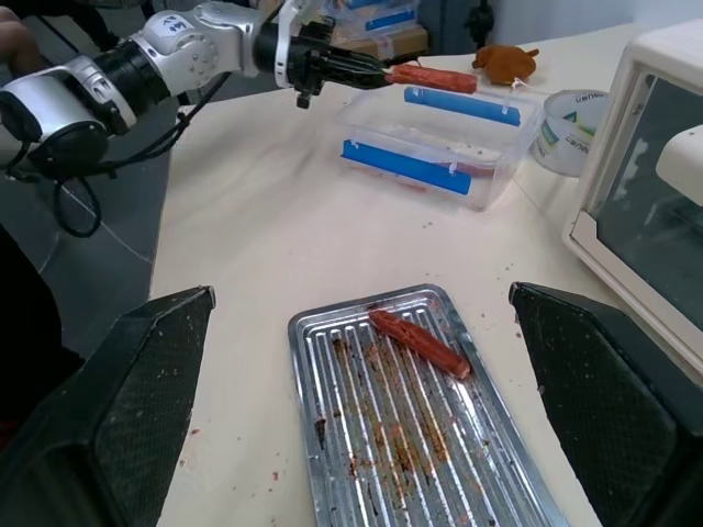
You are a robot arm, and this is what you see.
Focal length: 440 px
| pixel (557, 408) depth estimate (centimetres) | 8.2 |
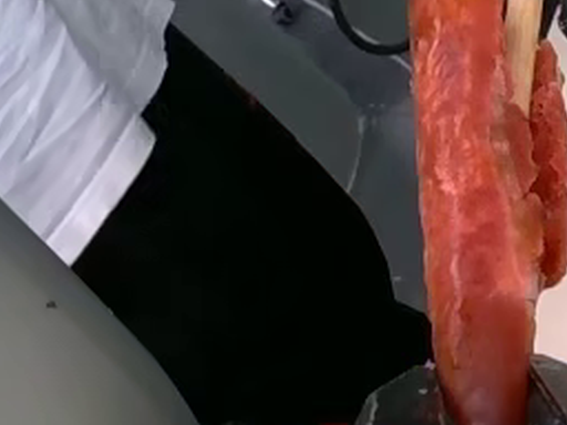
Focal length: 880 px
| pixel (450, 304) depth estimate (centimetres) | 8.5 |
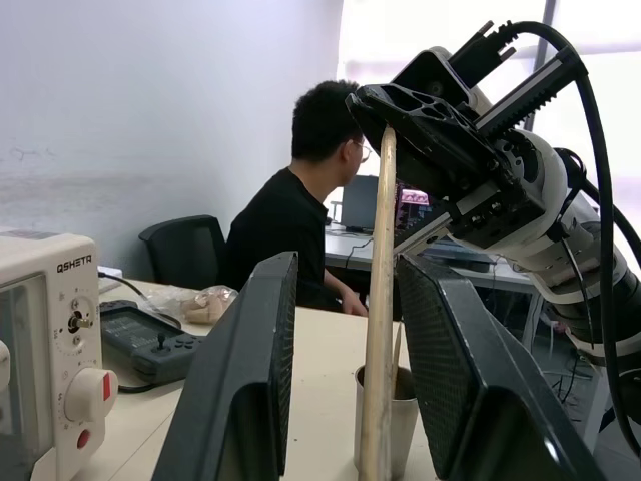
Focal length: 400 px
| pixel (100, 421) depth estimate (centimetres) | 31.2 |
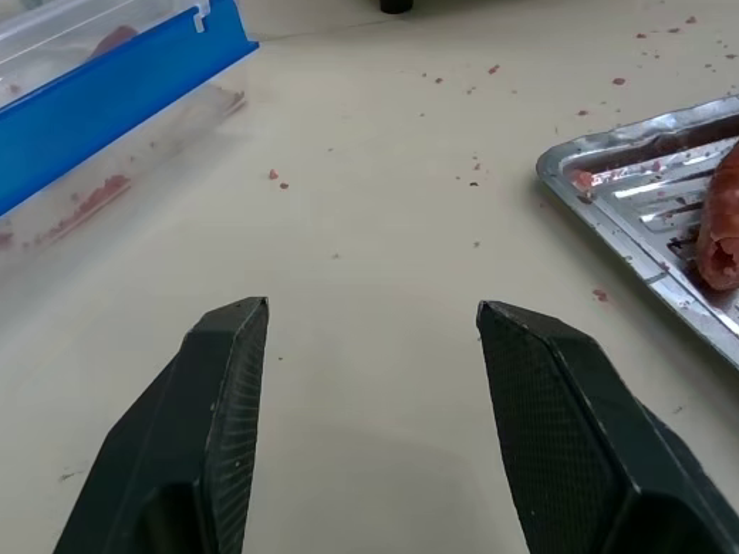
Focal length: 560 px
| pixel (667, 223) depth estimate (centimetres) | 17.0 |
